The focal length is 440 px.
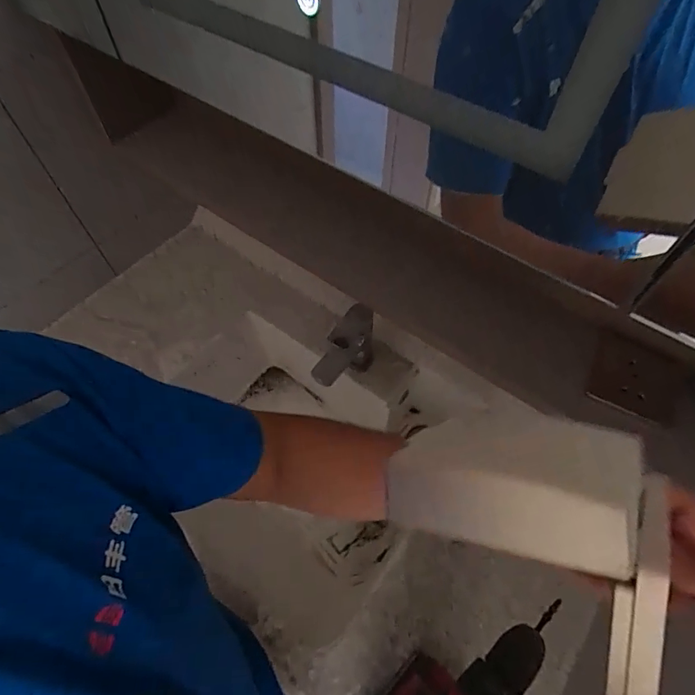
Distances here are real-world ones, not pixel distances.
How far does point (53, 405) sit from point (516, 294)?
0.507 metres

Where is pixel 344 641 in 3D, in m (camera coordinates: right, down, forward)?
(-0.003, 0.384, 0.570)

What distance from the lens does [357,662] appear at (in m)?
0.567

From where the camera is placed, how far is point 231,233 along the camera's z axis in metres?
0.962

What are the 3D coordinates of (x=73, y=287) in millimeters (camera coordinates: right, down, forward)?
(-548, -121, 874)

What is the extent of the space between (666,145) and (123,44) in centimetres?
51.5

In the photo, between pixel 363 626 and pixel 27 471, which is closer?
pixel 27 471

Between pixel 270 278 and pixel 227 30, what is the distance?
0.571m

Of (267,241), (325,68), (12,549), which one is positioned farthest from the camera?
(267,241)

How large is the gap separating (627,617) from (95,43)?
66.7 centimetres

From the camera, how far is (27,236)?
0.797 m

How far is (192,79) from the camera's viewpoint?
1.411 feet

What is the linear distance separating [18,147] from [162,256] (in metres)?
0.317

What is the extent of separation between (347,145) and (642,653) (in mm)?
402

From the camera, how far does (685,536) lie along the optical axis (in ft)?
0.805

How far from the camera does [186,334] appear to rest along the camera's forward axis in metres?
0.826

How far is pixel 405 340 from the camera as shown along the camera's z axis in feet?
2.617

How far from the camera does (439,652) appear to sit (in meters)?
0.575

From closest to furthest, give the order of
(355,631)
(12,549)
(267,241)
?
(12,549)
(355,631)
(267,241)

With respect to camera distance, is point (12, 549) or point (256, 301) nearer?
point (12, 549)

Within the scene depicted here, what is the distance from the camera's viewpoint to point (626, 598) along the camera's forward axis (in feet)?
0.551

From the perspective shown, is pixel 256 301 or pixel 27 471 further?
pixel 256 301

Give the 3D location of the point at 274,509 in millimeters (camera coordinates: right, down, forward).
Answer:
(-136, 299, 807)
